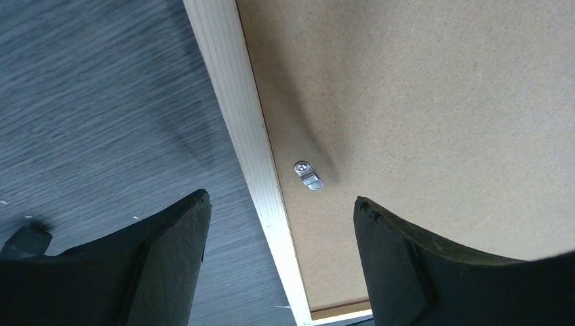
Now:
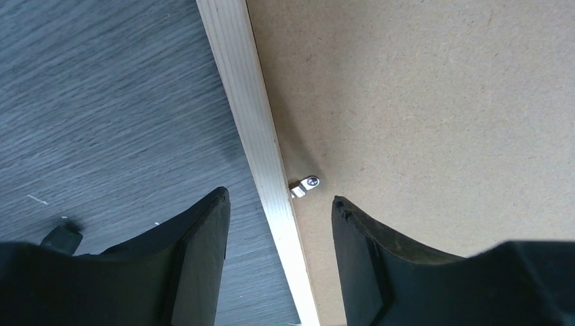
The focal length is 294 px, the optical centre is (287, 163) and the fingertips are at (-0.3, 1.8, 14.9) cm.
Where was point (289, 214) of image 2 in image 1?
[278, 200]
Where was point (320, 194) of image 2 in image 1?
[309, 179]
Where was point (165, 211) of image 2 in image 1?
[143, 204]
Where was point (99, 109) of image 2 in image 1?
[60, 96]
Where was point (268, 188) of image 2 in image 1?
[256, 175]
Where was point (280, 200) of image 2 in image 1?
[269, 186]
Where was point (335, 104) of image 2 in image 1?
[326, 86]
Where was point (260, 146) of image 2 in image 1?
[247, 131]
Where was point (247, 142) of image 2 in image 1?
[232, 127]
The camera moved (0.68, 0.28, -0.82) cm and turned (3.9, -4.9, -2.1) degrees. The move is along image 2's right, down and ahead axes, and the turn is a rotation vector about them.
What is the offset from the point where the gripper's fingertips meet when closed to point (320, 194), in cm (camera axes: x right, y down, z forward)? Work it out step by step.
Match in image 1: (309, 179)
Lens distortion: small
Without the rotation = (309, 179) rotated by (-3.9, 4.9, 2.1) degrees = (334, 201)
Disparity in x = 334 - 320 = 14 px
Pixels from centre = 334 - 287 = 47 px
Depth = (focal length * move right - pixels from centre * move ahead) / disparity = (294 * 0.68 - 47 * (-0.82)) / 14 = (199.92 - (-38.54)) / 14 = 238.46 / 14 = 17.0 cm
Right of the camera = (x - centre x) * depth / focal length = (320 - 287) * 17.0 / 294 = 1.9 cm
Down from the camera = (y - centre y) * depth / focal length = (194 - 163) * 17.0 / 294 = 1.8 cm
Offset = (right, down, depth) - fingertips = (1.9, 1.8, 17.0) - (-0.3, 1.8, 14.9) = (2.2, 0.0, 2.1) cm
Between the fingers? maybe
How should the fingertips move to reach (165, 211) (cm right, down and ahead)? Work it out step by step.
Match in image 1: (143, 204)
Lens distortion: small
Without the rotation = (143, 204) rotated by (-3.9, 4.9, 2.1) degrees = (170, 218)
Disparity in y = 218 - 211 = 7 px, too small to triangulate
Depth by eye ≈ 18.2 cm
Right of the camera = (x - centre x) * depth / focal length = (165 - 287) * 18.2 / 294 = -7.6 cm
Down from the camera = (y - centre y) * depth / focal length = (211 - 163) * 18.2 / 294 = 3.0 cm
Offset = (right, down, depth) - fingertips = (-7.6, 3.0, 18.2) - (-0.3, 1.8, 14.9) = (-7.3, 1.2, 3.3) cm
Between the fingers? no
